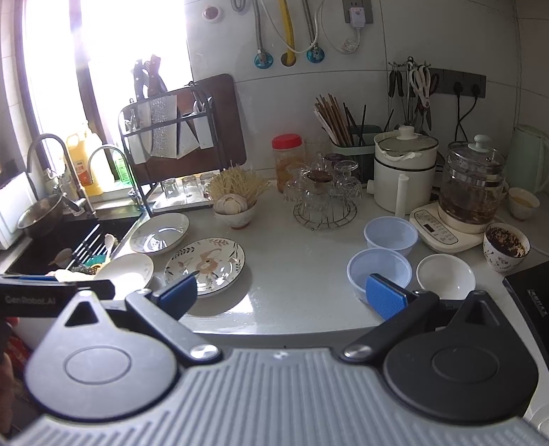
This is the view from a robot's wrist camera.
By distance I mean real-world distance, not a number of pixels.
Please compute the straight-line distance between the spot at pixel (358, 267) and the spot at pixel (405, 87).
22.7 inches
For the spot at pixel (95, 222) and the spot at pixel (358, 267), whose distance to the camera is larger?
The spot at pixel (95, 222)
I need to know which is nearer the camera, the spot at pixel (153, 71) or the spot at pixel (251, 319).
The spot at pixel (251, 319)
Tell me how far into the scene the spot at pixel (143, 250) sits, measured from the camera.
25.8 inches
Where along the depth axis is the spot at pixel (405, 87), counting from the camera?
25.4 inches
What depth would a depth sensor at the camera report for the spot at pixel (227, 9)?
23.2 inches
